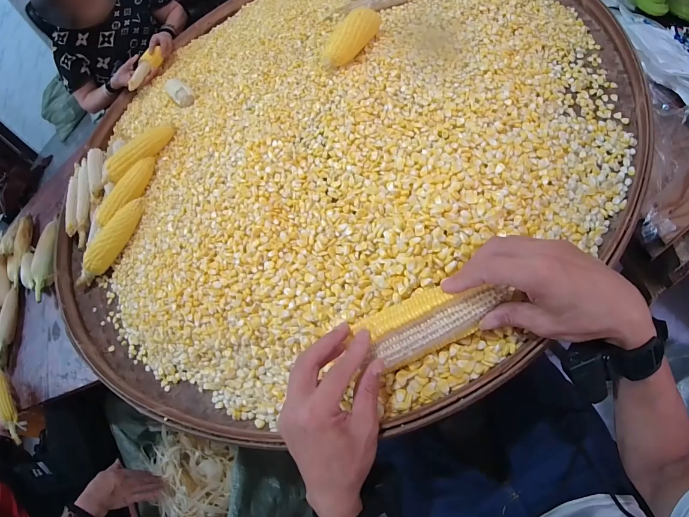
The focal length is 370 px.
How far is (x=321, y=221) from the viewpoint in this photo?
481mm

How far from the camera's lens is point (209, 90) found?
726 mm

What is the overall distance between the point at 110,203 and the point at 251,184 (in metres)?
0.363

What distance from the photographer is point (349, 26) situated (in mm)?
553

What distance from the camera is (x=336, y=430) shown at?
0.279 metres

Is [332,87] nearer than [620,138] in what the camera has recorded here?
No

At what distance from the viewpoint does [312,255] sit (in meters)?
0.467

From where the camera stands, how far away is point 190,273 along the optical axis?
51.9 centimetres

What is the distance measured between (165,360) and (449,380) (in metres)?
0.407

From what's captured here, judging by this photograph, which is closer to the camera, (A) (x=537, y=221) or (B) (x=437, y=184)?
(A) (x=537, y=221)

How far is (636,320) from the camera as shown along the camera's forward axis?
0.218 m

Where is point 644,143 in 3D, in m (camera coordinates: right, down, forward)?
(0.334, -0.119, 0.294)

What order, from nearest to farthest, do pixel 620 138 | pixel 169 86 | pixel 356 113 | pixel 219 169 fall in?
pixel 620 138 < pixel 356 113 < pixel 219 169 < pixel 169 86

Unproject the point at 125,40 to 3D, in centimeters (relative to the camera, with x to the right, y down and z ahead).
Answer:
(-73.1, -67.6, 88.5)

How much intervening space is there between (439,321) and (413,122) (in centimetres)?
30.7

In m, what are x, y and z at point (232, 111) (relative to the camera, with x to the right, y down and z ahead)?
(-0.222, -0.281, 0.656)

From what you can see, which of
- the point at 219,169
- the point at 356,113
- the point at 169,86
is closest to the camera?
the point at 356,113

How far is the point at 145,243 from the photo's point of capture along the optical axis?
605 millimetres

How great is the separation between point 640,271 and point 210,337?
2.124ft

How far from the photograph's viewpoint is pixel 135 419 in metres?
0.767

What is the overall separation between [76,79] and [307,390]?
1261 millimetres

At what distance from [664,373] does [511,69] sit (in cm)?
45.9
